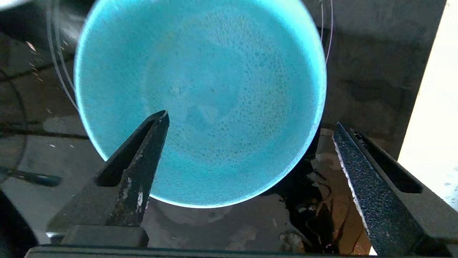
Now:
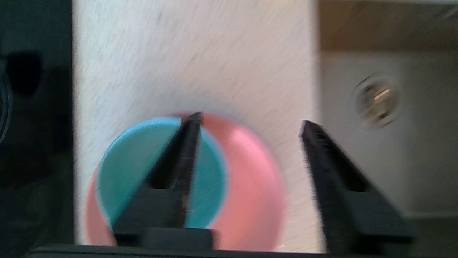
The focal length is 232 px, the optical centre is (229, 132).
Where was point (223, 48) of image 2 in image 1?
out of view
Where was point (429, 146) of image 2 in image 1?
out of view
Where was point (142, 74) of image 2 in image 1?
out of view
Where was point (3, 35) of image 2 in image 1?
out of view
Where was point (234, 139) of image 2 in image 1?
out of view
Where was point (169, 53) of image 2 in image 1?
out of view
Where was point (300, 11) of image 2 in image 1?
out of view
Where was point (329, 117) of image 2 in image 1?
out of view
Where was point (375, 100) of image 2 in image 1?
out of view
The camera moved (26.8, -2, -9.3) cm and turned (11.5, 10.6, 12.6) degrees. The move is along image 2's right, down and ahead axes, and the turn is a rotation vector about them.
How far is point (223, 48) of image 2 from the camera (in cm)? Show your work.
Same point in image 1: out of view, so can't triangulate
Depth by eye ≈ 28.5 cm
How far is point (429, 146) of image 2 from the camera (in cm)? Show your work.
Same point in image 1: out of view, so can't triangulate
Depth by eye ≈ 54.3 cm
